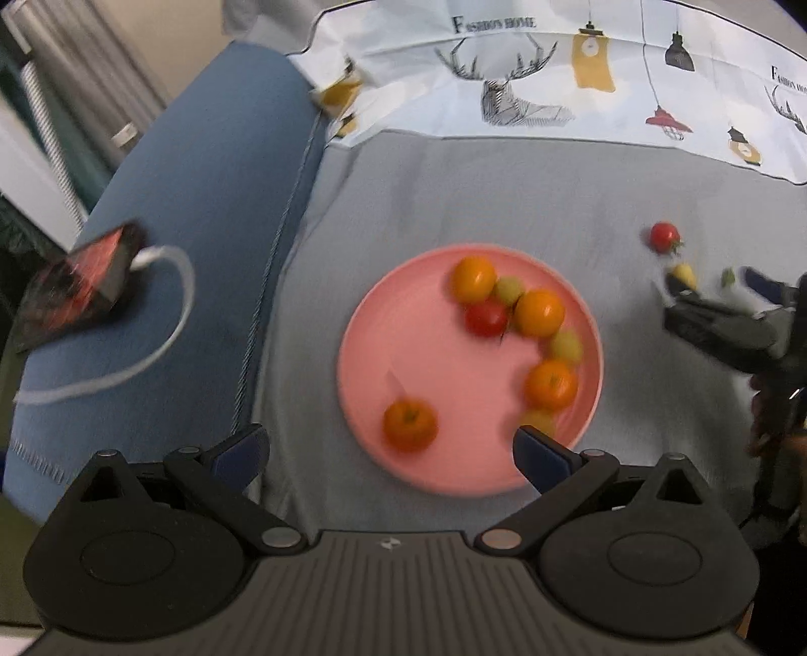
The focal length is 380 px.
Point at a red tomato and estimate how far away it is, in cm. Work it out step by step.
Position in the image: (485, 320)
Opposite edges: (464, 317), (508, 317)
Size in pixels = 508 - 464 = 44 px
True size ≈ 3.4 cm
Distance from the camera = focal length * true size / size in pixels = 380 * 3.4 / 44 = 29.4 cm
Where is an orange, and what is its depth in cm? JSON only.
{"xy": [539, 315], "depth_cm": 26.5}
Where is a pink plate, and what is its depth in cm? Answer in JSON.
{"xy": [407, 342], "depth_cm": 30.3}
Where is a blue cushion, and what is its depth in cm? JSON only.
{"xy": [220, 178], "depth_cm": 28.1}
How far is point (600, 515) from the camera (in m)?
0.063
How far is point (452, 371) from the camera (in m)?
0.287
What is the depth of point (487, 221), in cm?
34.9
